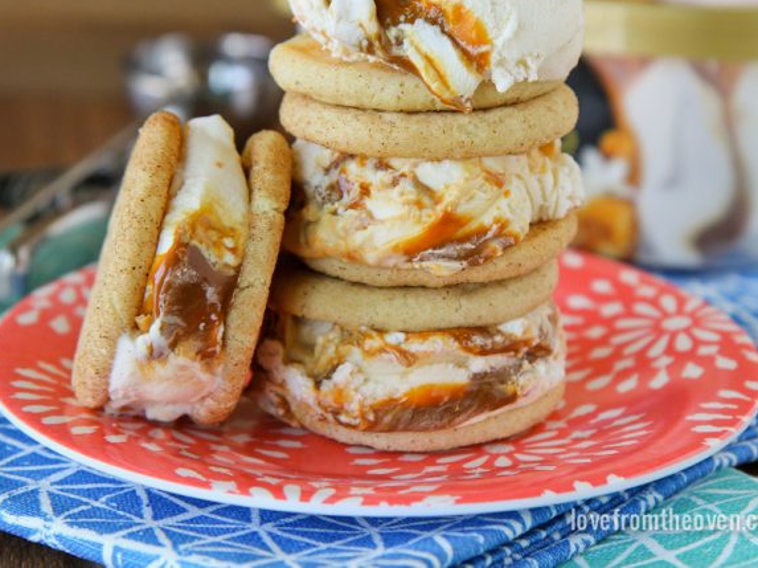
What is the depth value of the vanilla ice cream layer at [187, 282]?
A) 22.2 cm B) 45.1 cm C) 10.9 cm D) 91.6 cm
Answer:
B
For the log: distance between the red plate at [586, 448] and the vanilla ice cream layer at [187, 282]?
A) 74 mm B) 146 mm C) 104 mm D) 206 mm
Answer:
C
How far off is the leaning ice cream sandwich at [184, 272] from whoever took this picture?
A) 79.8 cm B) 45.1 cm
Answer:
B
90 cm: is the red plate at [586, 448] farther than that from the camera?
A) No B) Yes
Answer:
A
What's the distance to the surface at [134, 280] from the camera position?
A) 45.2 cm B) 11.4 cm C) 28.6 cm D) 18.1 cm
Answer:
A
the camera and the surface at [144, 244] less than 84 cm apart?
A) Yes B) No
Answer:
A
